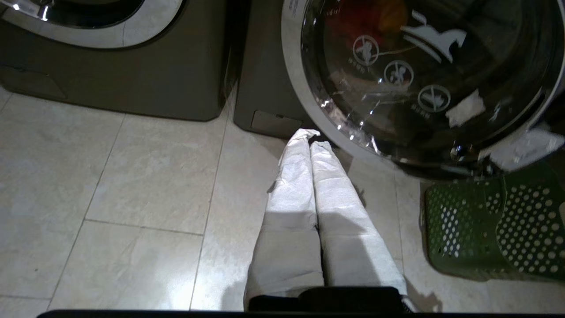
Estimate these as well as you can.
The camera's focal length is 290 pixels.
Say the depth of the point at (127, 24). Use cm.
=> 66.3
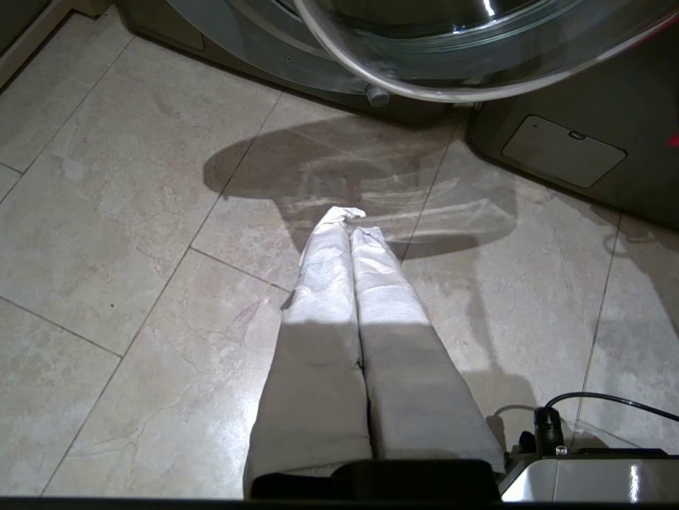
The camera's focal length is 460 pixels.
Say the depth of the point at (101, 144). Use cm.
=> 85.6
